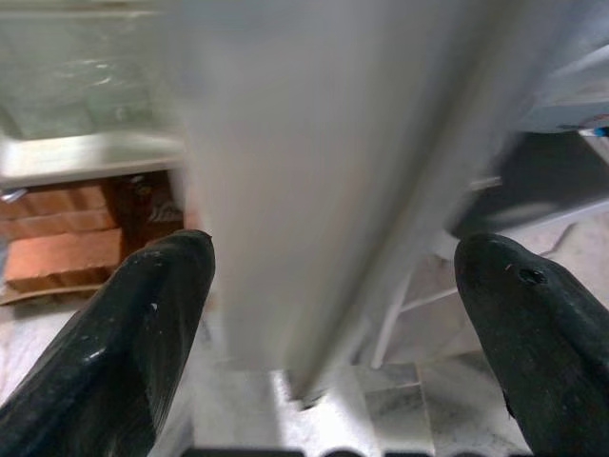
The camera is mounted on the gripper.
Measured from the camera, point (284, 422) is 721 mm away.
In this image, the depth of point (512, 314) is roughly 76 mm.
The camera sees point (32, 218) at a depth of 747 mm.
